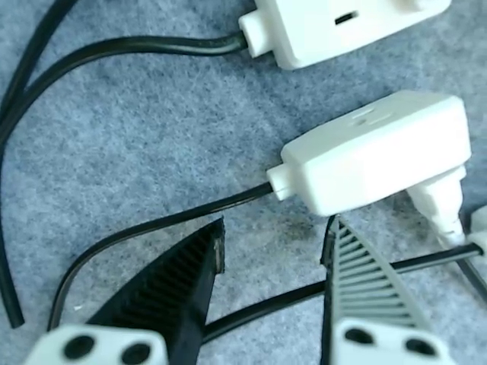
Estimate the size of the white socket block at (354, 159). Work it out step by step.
Real size ≈ 5.6 cm
Opposite edges: (275, 193), (465, 113)
Size in the image = √((465 - 275)² + (193 - 113)²) = 206 px
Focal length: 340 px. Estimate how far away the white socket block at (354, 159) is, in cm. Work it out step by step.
Distance = focal length × real size / size in the image = 340 × 5.6 / 206 = 9.2 cm
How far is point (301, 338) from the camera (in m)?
0.14
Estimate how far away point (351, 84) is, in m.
0.12
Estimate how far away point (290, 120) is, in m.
0.12
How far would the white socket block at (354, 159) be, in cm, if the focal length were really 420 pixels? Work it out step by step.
Distance = focal length × real size / size in the image = 420 × 5.6 / 206 = 11.4 cm
